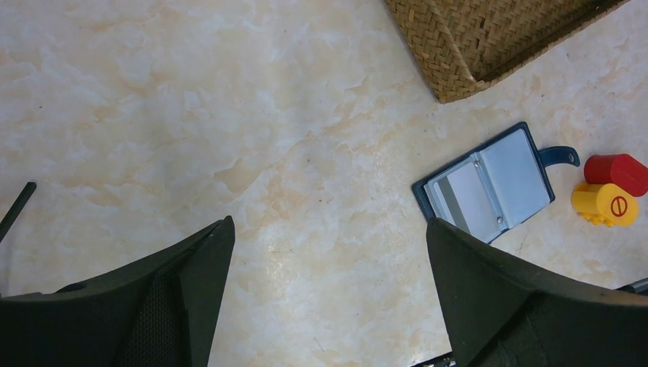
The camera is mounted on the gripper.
Q: What's the camera depth reading for the woven tray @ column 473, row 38? Roughly is fine. Spell it out.
A: Thirty-six centimetres.
Q: The card holder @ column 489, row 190, left of the hand or right of it?
A: Right.
Q: Ignoring left-right and up-down, how far ahead of the fingers along the tool axis is the card holder? Roughly is fine. Spell it out.
A: Fifteen centimetres.
Q: lateral delta fingertips to the woven tray
Roughly is fine. Spell it out.
A: Right: sixteen centimetres.
